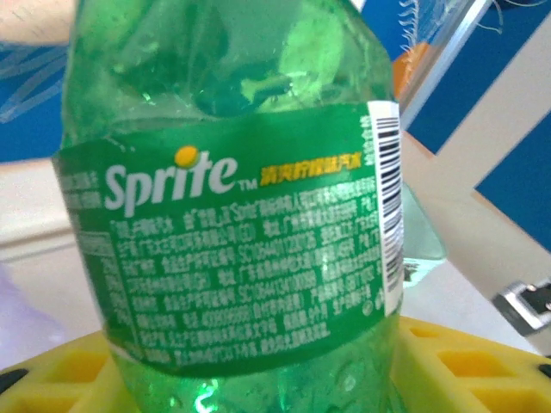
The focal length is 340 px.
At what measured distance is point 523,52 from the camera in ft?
2.00

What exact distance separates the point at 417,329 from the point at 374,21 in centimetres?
59.8

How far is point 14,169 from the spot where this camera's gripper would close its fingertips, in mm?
451

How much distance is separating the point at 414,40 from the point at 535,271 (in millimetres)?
513

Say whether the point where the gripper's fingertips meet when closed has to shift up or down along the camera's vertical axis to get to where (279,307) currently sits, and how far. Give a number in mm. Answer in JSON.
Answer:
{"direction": "up", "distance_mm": 19}

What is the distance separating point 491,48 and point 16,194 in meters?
0.83

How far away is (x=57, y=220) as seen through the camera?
0.49 metres

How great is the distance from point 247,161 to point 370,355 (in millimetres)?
43

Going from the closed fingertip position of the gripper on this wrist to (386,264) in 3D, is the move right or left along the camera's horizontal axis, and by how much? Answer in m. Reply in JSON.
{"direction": "right", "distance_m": 0.020}

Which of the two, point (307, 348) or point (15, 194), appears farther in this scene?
point (15, 194)

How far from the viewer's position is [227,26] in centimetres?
5.6

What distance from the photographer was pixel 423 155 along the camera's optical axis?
2.616 feet

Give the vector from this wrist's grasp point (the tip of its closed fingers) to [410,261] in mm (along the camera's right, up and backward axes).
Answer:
(219, -56, -461)

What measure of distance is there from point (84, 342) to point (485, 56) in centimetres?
80.5

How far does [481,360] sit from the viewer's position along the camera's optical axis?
6.9 cm

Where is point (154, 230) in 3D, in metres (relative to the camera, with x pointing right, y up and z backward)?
(-0.018, -0.004, -0.051)

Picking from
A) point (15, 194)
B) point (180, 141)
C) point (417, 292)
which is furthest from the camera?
point (417, 292)

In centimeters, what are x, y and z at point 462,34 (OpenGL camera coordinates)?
(37.2, 34.1, -66.7)

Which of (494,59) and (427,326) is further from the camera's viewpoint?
(494,59)

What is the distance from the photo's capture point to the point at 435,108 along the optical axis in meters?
0.75

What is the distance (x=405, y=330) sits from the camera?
7.7 cm

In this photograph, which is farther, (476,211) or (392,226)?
(476,211)

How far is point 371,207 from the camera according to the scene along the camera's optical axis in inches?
2.43

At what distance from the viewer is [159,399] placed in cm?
5.8

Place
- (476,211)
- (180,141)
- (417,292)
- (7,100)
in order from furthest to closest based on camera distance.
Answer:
(476,211), (417,292), (7,100), (180,141)

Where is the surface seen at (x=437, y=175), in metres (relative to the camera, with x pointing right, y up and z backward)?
(0.374, 0.071, -0.779)

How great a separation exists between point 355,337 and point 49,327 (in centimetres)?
46.9
